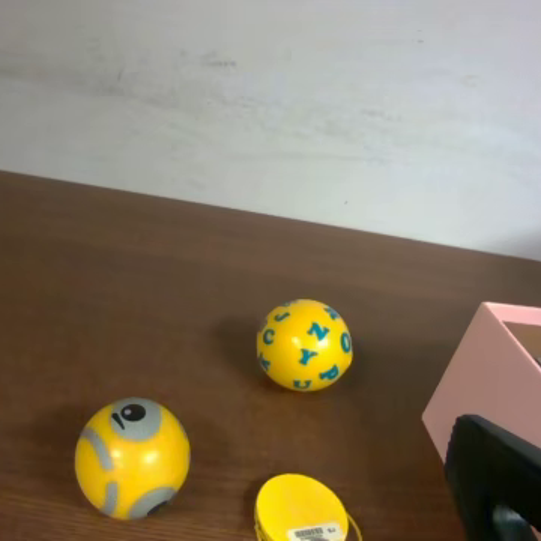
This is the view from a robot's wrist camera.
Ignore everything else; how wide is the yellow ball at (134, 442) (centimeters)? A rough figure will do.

6 cm

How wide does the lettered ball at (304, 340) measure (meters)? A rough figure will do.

0.06 m

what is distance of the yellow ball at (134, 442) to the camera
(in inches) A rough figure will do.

9 in

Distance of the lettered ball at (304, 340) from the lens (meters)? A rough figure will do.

0.32 m

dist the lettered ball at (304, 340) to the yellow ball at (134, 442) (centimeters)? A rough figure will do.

14 cm

